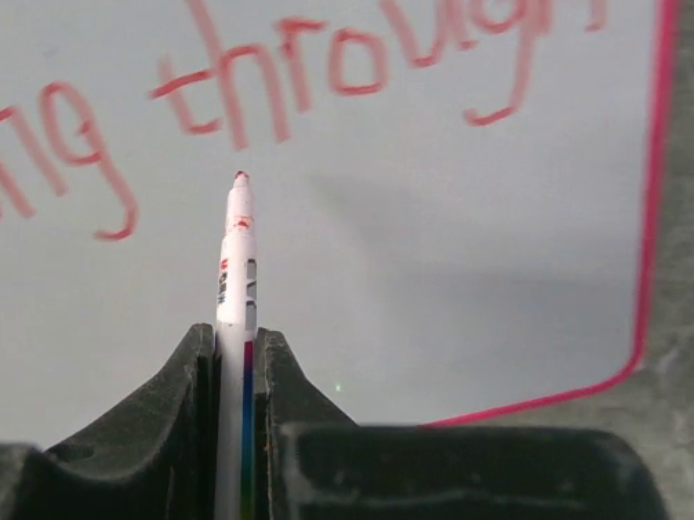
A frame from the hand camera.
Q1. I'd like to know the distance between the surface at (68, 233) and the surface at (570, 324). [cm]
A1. ~23.6 centimeters

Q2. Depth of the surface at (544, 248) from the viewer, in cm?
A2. ~27.6 centimeters

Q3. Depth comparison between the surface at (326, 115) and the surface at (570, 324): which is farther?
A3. The surface at (570, 324)

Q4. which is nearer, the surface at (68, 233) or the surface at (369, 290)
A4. The surface at (68, 233)

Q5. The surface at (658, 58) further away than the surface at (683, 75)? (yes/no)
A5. No

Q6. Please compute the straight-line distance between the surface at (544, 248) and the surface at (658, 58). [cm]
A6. ~8.5 centimeters

